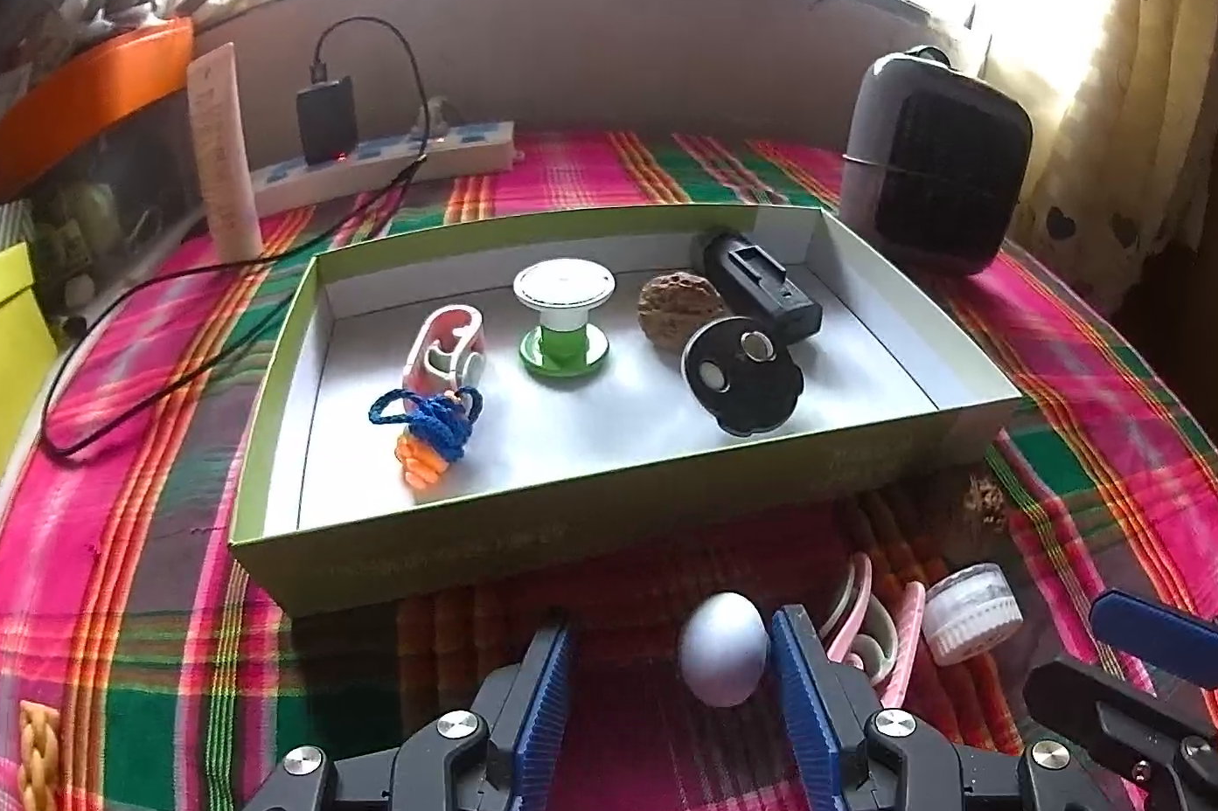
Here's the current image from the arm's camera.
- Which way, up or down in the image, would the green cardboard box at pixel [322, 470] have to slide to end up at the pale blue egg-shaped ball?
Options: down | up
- down
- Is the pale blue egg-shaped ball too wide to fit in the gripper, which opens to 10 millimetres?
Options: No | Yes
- Yes
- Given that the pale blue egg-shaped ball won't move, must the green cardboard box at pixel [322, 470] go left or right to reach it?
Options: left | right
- right
